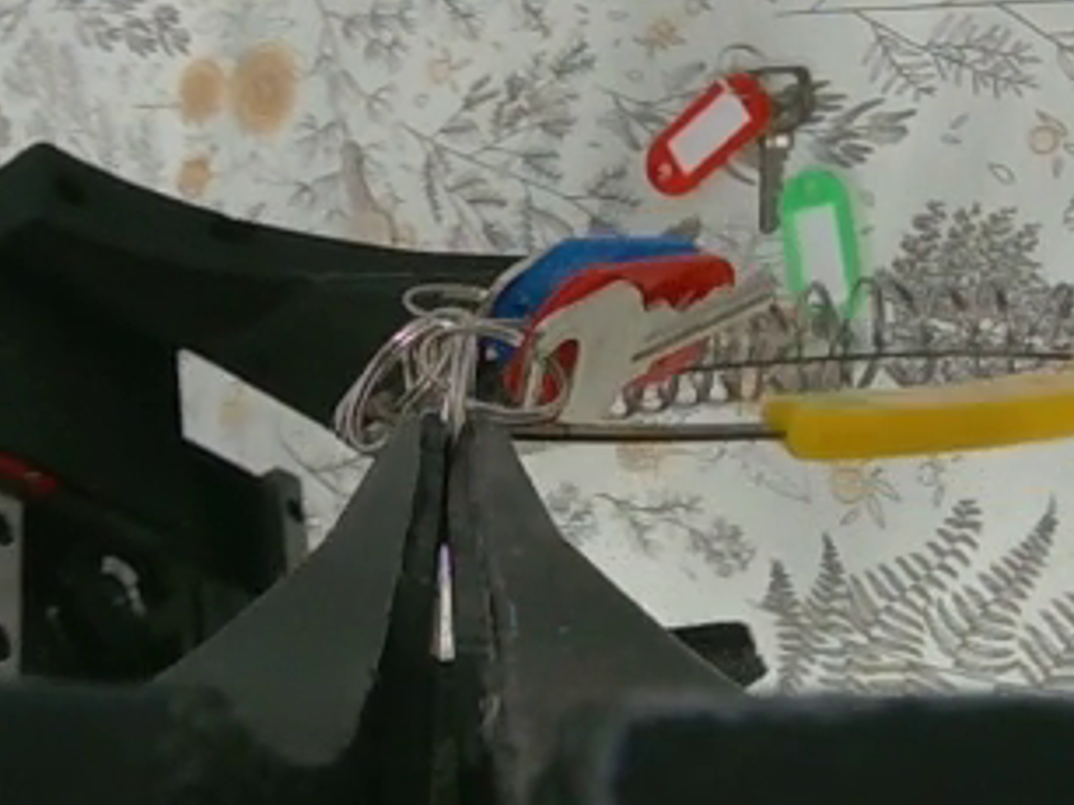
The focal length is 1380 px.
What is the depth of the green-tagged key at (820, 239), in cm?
41.5
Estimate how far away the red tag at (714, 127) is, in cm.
45.4
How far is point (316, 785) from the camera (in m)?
0.04
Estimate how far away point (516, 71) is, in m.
0.50
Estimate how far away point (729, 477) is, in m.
0.43
